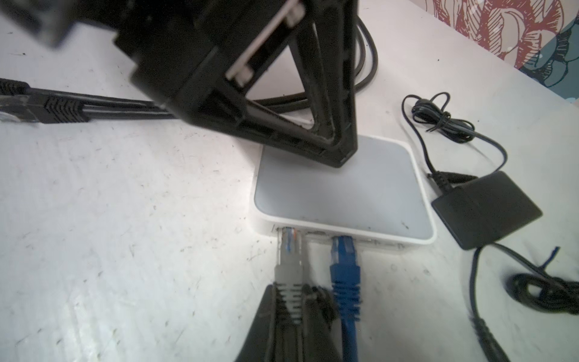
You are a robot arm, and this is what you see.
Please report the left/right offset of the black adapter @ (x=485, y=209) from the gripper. 4.8 in to the right
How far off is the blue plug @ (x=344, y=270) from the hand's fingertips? 1.2 in
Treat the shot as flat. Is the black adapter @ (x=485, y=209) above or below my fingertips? above
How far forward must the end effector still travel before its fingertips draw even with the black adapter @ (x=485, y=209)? 1.5 in
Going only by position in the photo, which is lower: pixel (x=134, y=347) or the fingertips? pixel (x=134, y=347)
